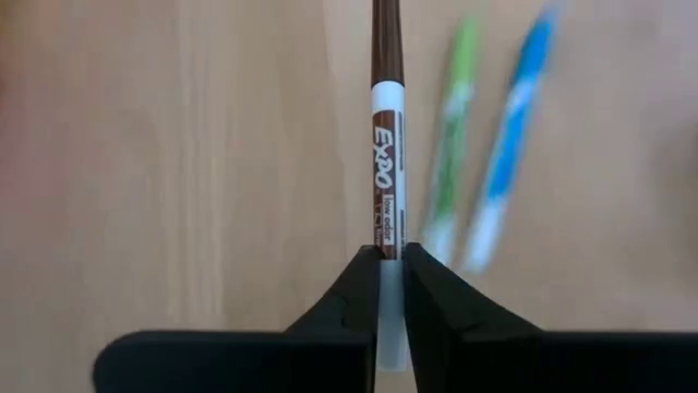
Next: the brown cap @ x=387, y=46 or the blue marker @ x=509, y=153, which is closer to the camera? brown cap
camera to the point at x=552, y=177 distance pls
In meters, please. 0.151
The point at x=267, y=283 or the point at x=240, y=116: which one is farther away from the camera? point at x=240, y=116
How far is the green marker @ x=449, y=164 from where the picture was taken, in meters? 0.149
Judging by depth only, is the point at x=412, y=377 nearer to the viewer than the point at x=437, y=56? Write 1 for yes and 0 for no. 1
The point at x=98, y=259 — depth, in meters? 0.124
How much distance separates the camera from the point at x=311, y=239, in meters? 0.133
